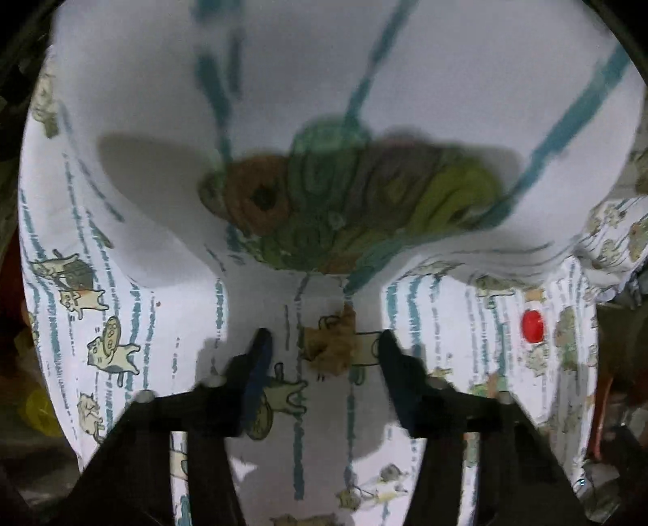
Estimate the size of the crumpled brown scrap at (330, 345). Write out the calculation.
Real span ~ 3.2 cm
Opposite edges: (306, 360), (356, 331)
Span in pixels = sqrt((356 - 306)**2 + (360 - 331)**2) = 58 px
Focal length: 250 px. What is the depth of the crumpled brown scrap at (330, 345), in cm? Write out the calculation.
Depth = focal length * real span / span in pixels = 250 * 3.2 / 58 = 13.8 cm
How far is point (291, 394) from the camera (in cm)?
12.6
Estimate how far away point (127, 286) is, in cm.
12.2
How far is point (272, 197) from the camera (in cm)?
5.3
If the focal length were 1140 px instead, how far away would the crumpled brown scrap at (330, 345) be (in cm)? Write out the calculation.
Depth = focal length * real span / span in pixels = 1140 * 3.2 / 58 = 62.9 cm
